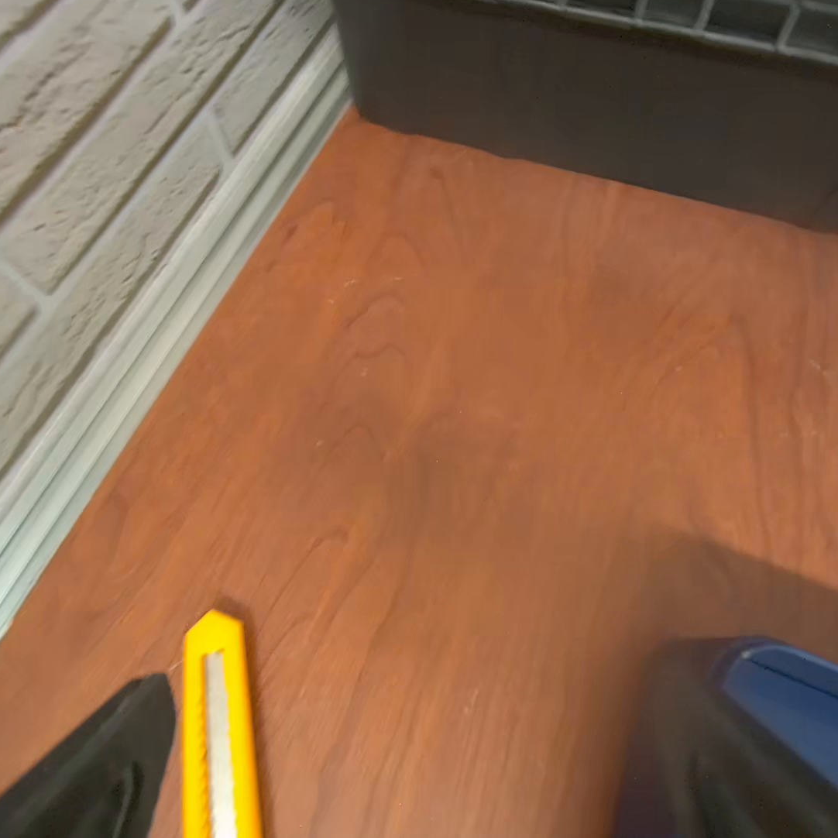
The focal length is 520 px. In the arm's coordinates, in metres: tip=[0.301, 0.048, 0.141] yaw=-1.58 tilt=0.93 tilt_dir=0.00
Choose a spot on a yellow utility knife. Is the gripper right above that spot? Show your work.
Yellow utility knife: pixel (221, 777)
Going straight down, the gripper lands at: (426, 674)
Gap right in the image ≈ -0.079 m
Gap up in the image ≈ -0.033 m
Image right, in the arm's axes = (cos(yaw), sin(yaw)) = (cos(-1.58), sin(-1.58)) = (-0.009, -1.000)
Image up, in the arm's axes = (-sin(yaw), cos(yaw)) = (1.000, -0.009)
Move = gap right × image right + gap up × image up = -0.079 × (-0.009, -1.000) + (-0.033) × (1.000, -0.009) = (-0.032, 0.079) m
Goal = tip + move = (0.301, 0.048) + (-0.032, 0.079) = (0.269, 0.127) m
Distance to move = √((-0.032)² + 0.079²) = 0.085 m
Lined up (within 0.02 m)? 0.085 ≥ 0.02, so no
